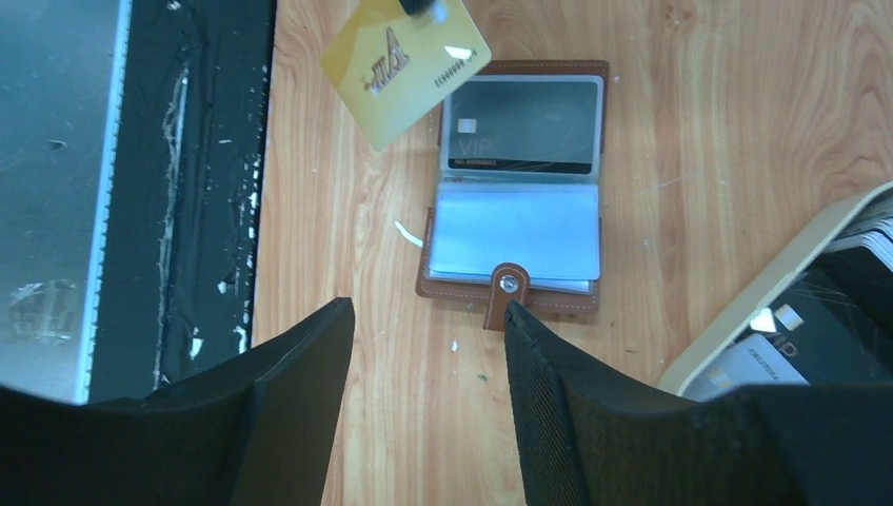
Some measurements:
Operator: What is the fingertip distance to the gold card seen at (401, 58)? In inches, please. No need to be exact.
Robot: 4 inches.
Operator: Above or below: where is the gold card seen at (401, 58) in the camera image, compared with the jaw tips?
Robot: Above.
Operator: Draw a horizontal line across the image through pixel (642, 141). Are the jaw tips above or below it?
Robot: Below.
